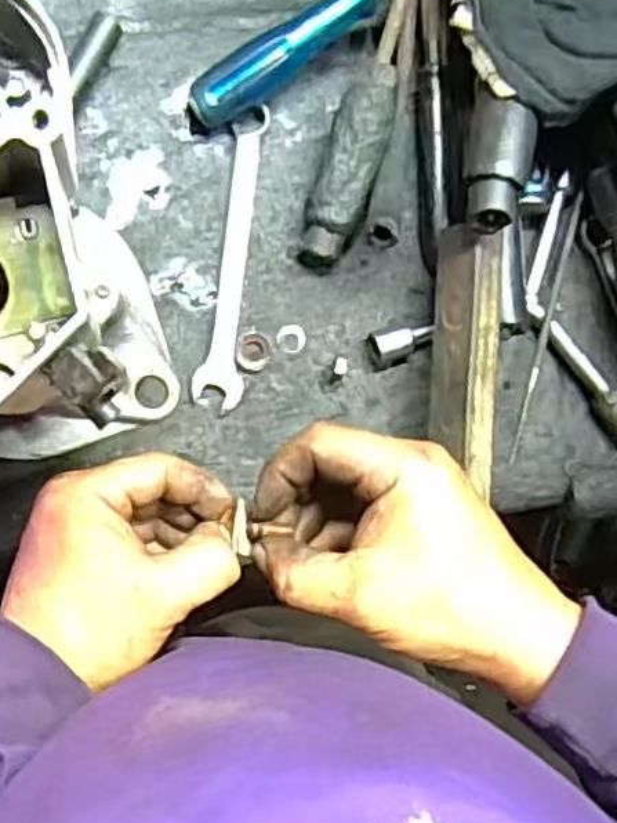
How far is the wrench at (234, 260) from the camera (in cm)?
47.5
